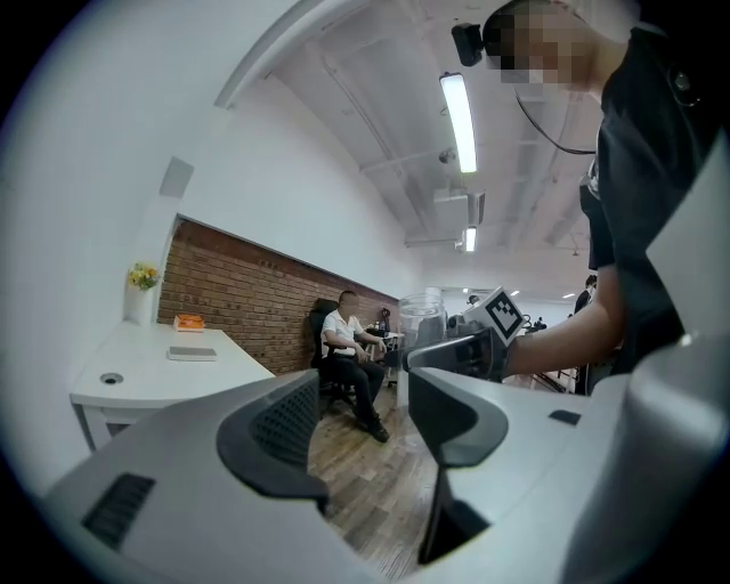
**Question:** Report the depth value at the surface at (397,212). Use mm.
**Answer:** 3187 mm

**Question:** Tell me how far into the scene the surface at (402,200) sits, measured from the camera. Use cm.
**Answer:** 281.6 cm

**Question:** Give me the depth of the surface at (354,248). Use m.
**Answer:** 2.205 m

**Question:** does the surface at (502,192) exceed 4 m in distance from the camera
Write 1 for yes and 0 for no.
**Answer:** 0

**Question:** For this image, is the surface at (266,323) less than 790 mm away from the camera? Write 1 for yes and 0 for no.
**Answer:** 0

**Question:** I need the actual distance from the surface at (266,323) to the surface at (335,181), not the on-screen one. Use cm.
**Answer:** 169.8 cm

